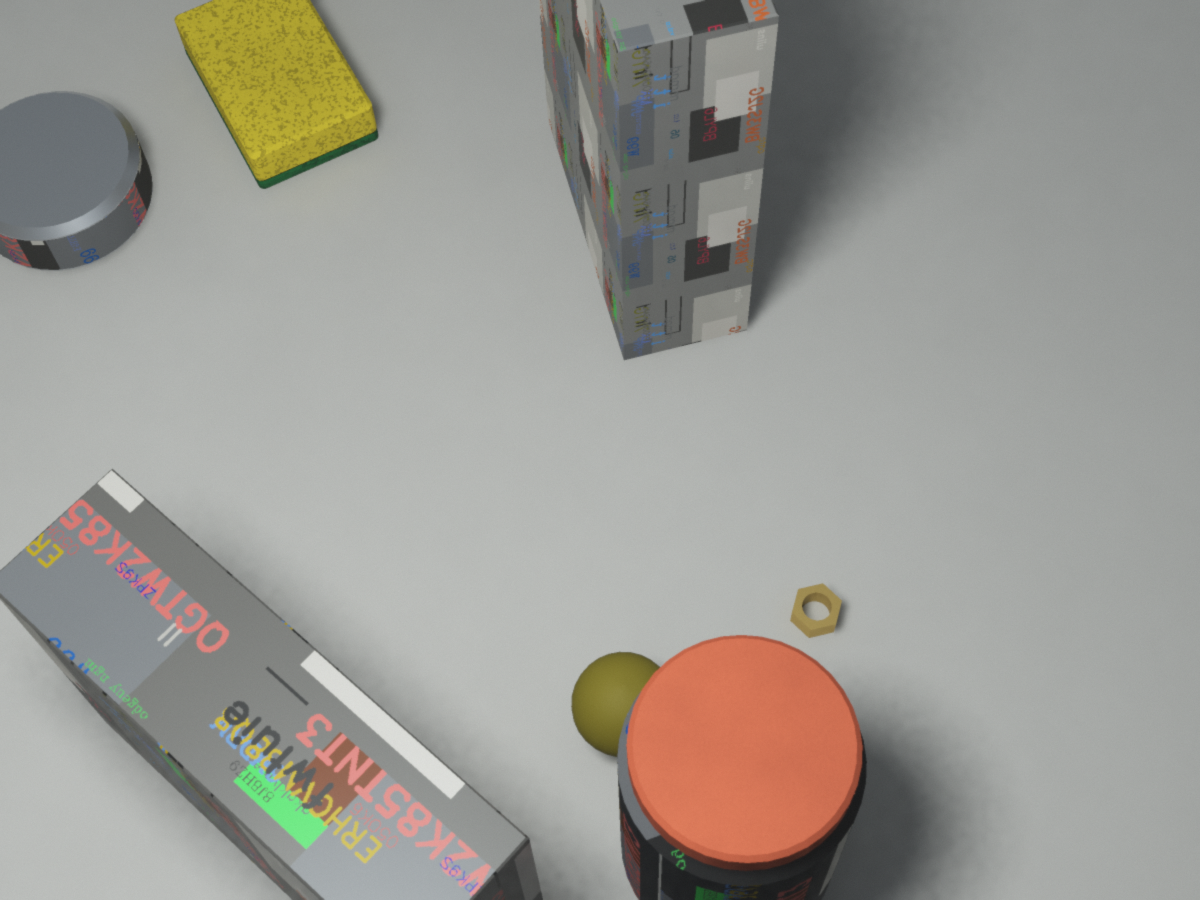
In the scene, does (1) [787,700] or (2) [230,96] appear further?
(2) [230,96]

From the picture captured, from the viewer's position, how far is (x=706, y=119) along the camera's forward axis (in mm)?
687

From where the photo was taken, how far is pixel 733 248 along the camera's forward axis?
0.775 metres

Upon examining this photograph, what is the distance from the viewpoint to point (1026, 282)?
0.852 meters

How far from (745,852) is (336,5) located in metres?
0.527

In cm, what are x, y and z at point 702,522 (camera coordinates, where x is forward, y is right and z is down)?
(80.1, 4.5, 3.2)

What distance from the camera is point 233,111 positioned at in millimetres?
871

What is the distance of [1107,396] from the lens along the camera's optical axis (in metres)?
0.824

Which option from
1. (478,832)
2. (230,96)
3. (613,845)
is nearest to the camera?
(478,832)

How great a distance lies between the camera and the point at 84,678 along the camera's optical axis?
2.034 feet

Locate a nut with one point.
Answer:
(815, 596)

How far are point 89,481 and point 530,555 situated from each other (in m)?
0.203

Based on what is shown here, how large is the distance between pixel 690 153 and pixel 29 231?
1.070 ft

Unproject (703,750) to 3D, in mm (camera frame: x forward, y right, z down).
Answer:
(613, 35, 102)

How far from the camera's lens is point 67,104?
0.866m

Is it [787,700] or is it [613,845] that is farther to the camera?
[613,845]

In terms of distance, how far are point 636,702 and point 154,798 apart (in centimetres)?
24.2

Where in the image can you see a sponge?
(277,84)

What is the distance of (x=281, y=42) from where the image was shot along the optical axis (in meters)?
0.889
